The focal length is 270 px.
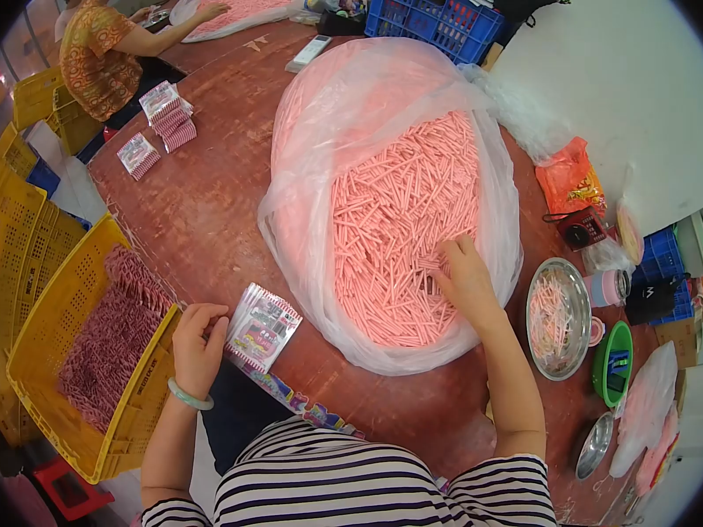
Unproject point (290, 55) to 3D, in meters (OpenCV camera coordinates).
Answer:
(-0.164, -0.556, 0.548)

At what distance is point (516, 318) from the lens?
1.457 ft

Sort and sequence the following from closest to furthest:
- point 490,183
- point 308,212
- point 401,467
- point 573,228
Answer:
1. point 401,467
2. point 308,212
3. point 490,183
4. point 573,228

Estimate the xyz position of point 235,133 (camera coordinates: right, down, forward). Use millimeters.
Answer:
(-231, -258, 454)

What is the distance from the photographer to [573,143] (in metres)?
0.478

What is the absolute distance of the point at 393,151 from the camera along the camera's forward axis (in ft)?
1.270

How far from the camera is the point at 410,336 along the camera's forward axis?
396mm

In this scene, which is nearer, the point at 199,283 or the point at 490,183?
the point at 199,283

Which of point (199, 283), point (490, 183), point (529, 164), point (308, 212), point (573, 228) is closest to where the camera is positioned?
point (308, 212)

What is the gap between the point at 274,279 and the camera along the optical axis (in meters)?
0.402

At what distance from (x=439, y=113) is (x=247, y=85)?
0.436 meters

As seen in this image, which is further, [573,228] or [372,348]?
[573,228]

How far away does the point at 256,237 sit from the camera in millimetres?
412

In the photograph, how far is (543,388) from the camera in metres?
0.431

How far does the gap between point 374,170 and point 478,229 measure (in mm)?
211

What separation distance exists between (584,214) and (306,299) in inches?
25.47

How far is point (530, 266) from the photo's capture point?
1.642 feet

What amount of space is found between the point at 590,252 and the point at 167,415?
948 mm

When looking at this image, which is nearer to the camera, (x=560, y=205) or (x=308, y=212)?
(x=308, y=212)

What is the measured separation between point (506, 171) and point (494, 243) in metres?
0.163

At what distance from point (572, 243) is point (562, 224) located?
57mm

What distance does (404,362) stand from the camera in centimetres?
34.6

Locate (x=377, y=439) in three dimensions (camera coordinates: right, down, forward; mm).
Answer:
(42, 283, 364)
